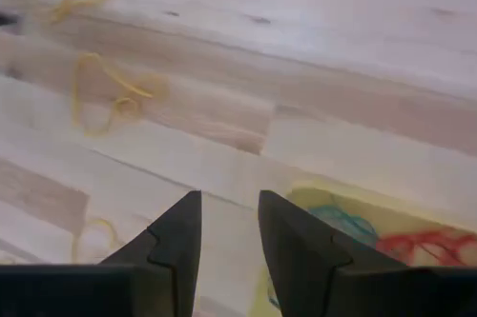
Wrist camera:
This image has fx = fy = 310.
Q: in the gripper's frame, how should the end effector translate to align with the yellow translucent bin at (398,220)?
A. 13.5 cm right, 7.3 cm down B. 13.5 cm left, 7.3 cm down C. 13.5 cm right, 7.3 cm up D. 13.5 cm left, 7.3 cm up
A. 13.5 cm right, 7.3 cm down
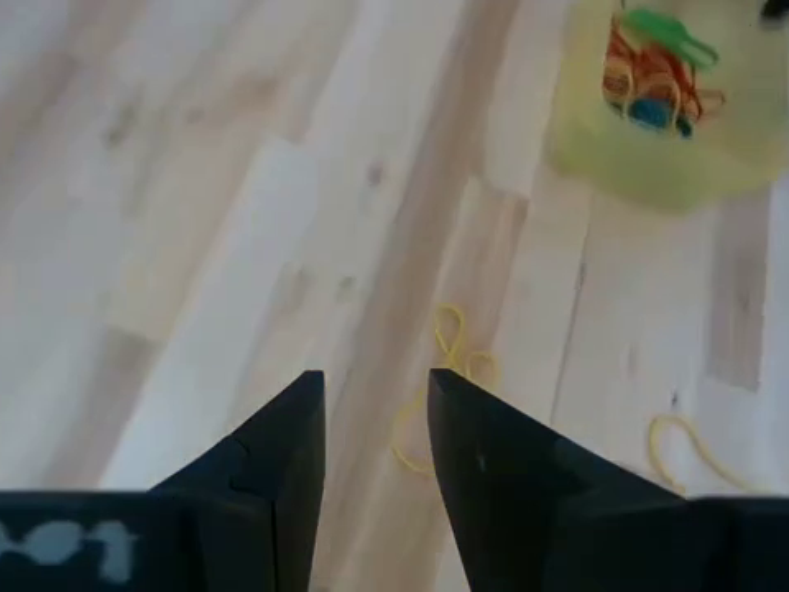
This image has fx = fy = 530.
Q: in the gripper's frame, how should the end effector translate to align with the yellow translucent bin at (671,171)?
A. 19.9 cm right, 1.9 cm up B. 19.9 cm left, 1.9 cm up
A. 19.9 cm right, 1.9 cm up
